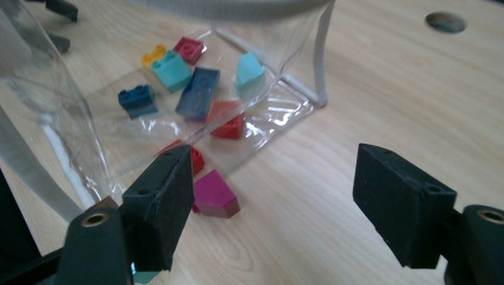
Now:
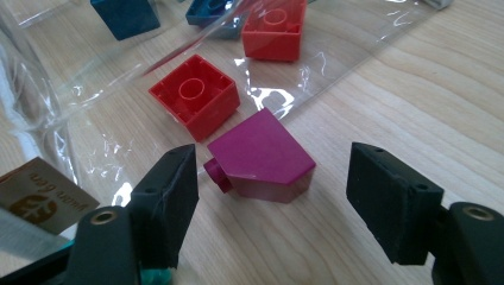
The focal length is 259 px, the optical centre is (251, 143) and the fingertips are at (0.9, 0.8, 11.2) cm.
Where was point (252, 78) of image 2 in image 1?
[214, 148]
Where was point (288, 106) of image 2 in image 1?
[233, 164]
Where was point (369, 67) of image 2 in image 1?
[278, 141]
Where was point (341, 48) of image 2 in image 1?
[265, 128]
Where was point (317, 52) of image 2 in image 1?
[252, 131]
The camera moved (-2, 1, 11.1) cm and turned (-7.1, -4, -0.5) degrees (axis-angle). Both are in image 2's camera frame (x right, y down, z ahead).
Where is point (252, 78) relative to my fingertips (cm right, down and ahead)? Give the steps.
Match in image 1: (214, 148)
Lens distortion: small
Without the rotation = (214, 148) rotated by (7.1, 4, 0.5) degrees = (232, 116)
Disparity in y = 116 − 78 = 38 px
Pixels from centre = 116 − 143 = -27 px
Depth = (focal length × move down − pixels from centre × move ahead) / disparity = (259 × 1 − (-27) × 11.1) / 38 = (259 − (-299.7)) / 38 = 558.7 / 38 = 14.7 cm
Right of the camera = (x − centre x) × depth / focal length = (252 − 251) × 14.7 / 259 = 0.1 cm
Down from the camera = (y − centre y) × depth / focal length = (78 − 143) × 14.7 / 259 = -3.7 cm
From the fingertips = (right, down, depth) − fingertips = (0.1, -3.7, 14.7) − (0.9, 0.8, 11.2) = (-0.8, -4.5, 3.5) cm
If I closed now, would that point be between the fingertips? no
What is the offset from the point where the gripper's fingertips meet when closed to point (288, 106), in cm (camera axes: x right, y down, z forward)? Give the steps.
Match in image 1: (233, 164)
Lens distortion: small
Without the rotation = (233, 164) rotated by (7.1, 4, 0.5) degrees = (251, 132)
Disparity in x = 251 − 288 = -37 px
Pixels from centre = 251 − 251 = 0 px
Depth = (focal length × move right − pixels from centre × move ahead) / disparity = (259 × (-2) − 0 × 11.1) / (-37) = (-518 − 0) / (-37) = -518 / (-37) = 14.0 cm
Right of the camera = (x − centre x) × depth / focal length = (288 − 251) × 14.0 / 259 = 2.0 cm
Down from the camera = (y − centre y) × depth / focal length = (106 − 143) × 14.0 / 259 = -2.0 cm
From the fingertips = (right, down, depth) − fingertips = (2.0, -2.0, 14.0) − (0.9, 0.8, 11.2) = (1.1, -2.8, 2.8) cm
If I closed now, would that point be between the fingertips? no
